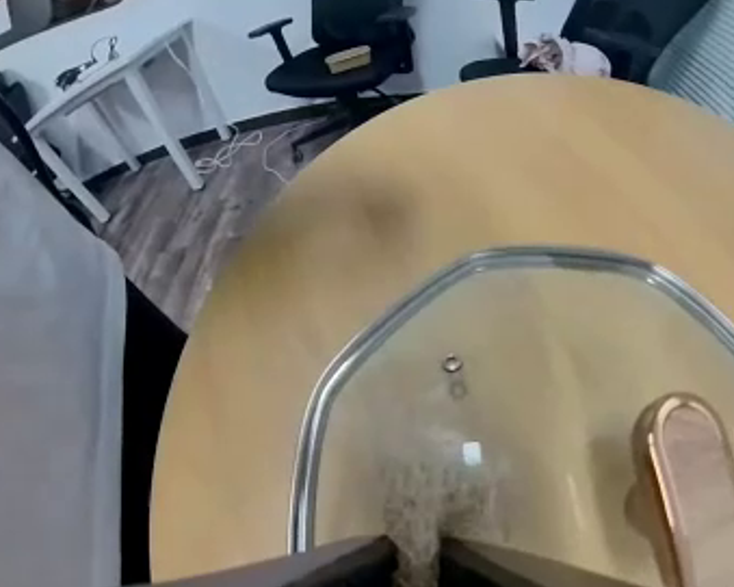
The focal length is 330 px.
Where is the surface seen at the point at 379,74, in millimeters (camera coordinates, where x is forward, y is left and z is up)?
(1185, -25, 824)

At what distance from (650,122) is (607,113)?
62 millimetres

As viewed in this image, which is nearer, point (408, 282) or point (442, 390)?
point (442, 390)

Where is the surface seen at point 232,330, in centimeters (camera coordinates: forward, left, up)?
(20.7, 8.6, -2.1)

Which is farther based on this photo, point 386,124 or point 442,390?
point 386,124

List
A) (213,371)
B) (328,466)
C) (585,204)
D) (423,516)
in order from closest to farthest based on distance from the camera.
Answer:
(423,516) → (328,466) → (213,371) → (585,204)

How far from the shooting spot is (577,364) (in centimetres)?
15.3

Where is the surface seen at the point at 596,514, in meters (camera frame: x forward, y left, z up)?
(0.107, -0.108, -0.100)

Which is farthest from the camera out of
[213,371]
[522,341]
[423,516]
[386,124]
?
[386,124]

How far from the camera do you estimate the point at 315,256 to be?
0.230 m

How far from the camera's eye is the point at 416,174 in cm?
26.7

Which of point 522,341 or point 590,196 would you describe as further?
point 590,196

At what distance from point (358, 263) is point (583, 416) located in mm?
164

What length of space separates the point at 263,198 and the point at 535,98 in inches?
55.89

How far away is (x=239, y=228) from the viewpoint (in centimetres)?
148.4

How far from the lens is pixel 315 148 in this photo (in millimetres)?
1730

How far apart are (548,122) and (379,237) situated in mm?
235

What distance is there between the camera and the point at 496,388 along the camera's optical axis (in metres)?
0.154

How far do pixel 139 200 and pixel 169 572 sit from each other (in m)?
2.331

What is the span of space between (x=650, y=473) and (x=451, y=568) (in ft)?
0.222

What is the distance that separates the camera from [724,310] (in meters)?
0.154

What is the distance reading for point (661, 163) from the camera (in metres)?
0.255

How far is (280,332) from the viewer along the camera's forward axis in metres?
0.199
